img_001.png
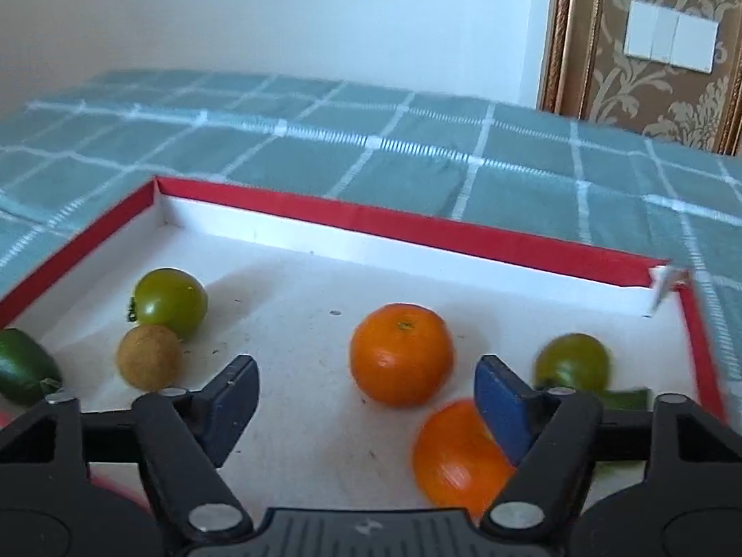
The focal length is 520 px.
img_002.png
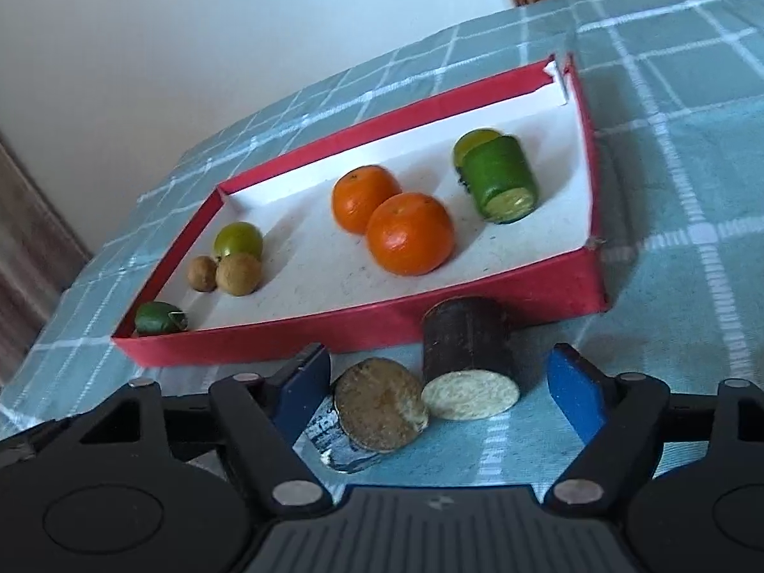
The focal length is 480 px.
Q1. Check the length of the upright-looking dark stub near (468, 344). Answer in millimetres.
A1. 44

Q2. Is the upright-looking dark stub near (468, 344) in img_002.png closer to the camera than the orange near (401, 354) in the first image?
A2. yes

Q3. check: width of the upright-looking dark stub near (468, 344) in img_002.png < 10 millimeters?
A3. no

